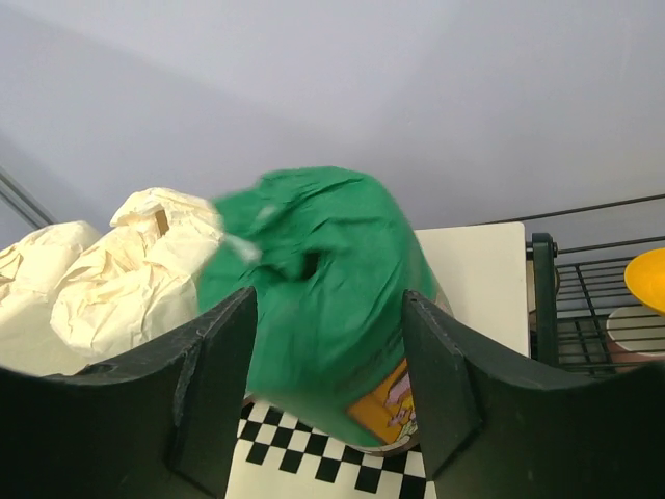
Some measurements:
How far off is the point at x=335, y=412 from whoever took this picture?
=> About 17.6 centimeters
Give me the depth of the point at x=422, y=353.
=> About 11.1 centimeters
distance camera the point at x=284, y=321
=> About 16.6 centimeters
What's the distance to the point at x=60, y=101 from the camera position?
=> About 59.6 centimeters
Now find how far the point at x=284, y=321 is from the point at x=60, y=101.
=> About 62.8 centimeters
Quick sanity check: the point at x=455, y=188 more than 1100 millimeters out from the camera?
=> No
